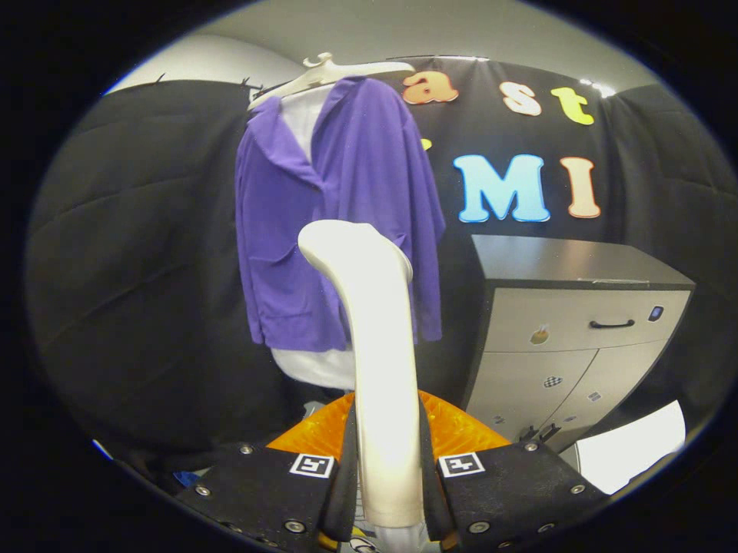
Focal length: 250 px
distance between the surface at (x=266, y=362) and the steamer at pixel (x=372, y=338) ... 109.8 centimeters
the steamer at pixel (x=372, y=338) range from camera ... 12.2 centimeters
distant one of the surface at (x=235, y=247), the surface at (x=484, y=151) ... The surface at (x=235, y=247)
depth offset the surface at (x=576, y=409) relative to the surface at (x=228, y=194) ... -51.1 centimeters
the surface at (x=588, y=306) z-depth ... 27.6 centimeters
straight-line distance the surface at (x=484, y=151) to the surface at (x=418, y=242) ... 67.2 centimeters
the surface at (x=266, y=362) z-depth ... 102.4 centimeters
